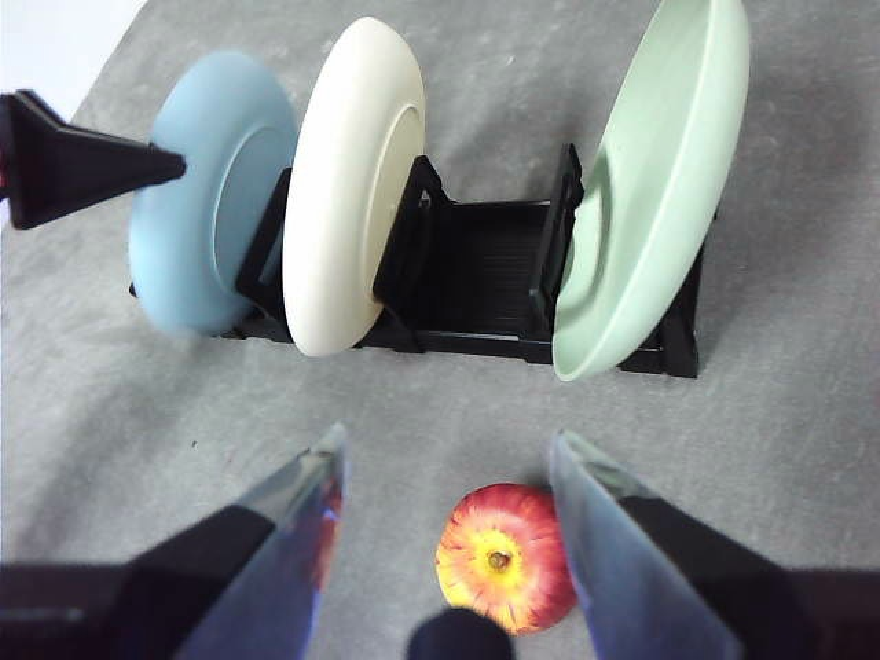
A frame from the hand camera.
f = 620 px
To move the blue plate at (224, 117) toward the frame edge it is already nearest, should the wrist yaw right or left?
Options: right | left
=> right
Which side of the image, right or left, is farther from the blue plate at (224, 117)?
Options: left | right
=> right
